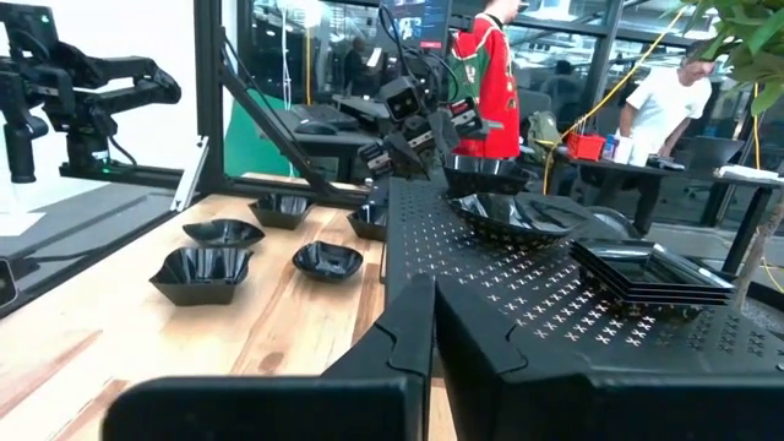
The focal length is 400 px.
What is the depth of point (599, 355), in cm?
18.3
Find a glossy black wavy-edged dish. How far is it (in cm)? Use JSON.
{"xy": [200, 275], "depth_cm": 45.0}
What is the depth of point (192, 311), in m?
0.40
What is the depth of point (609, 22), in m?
3.15
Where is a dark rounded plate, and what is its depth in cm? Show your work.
Position in the image: (331, 262)
Edges: (294, 255), (358, 269)
Size in pixels = sqrt((358 - 294)^2 + (269 - 255)^2) = 66 px
Actual size ≈ 8.1 cm
Distance = focal length * actual size / size in pixels = 400 * 8.1 / 66 = 49.1 cm
